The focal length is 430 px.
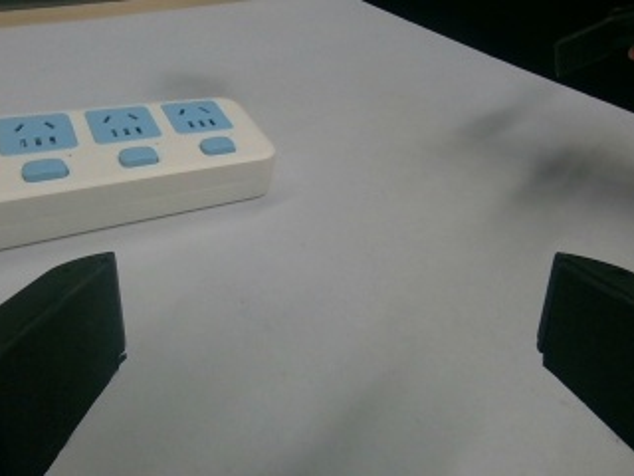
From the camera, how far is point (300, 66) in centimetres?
40.4

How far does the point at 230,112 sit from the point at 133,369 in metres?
0.164

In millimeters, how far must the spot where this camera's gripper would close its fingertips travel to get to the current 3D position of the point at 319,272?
110

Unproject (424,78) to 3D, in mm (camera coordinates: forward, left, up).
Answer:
(446, -109, 163)

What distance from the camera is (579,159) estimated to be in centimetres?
38.6

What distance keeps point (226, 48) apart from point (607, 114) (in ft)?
1.344

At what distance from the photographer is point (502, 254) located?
0.879 ft

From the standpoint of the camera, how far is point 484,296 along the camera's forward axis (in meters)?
0.238

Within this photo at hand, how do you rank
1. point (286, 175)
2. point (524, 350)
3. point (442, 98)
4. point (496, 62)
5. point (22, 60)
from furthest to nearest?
1. point (496, 62)
2. point (442, 98)
3. point (22, 60)
4. point (286, 175)
5. point (524, 350)

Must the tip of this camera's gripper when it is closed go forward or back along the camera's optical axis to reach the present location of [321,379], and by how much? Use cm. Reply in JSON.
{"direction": "forward", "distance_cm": 6.7}

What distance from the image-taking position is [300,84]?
1.241 feet

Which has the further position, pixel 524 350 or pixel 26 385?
pixel 524 350

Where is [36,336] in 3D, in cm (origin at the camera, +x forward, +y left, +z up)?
(6.0, 4.1, -1.4)

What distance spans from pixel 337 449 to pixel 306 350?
0.043m

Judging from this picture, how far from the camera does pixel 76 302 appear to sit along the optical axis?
2.76 inches

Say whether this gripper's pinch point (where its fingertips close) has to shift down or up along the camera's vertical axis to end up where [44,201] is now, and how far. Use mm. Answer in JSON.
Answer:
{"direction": "up", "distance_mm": 24}

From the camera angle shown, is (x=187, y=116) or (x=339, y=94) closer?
(x=187, y=116)

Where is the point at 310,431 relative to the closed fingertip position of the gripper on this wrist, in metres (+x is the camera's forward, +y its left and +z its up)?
(0.050, 0.006, -0.066)

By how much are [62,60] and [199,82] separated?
0.106m

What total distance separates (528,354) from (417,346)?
5.7cm

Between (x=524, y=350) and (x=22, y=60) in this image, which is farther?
(x=22, y=60)

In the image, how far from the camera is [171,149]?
0.221m

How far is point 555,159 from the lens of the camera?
0.376 meters

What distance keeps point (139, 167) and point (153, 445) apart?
0.126 meters

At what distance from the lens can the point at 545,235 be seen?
29.3cm

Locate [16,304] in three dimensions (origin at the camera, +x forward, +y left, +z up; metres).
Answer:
(0.065, 0.047, -0.010)

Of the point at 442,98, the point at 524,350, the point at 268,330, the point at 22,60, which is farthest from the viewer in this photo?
the point at 442,98
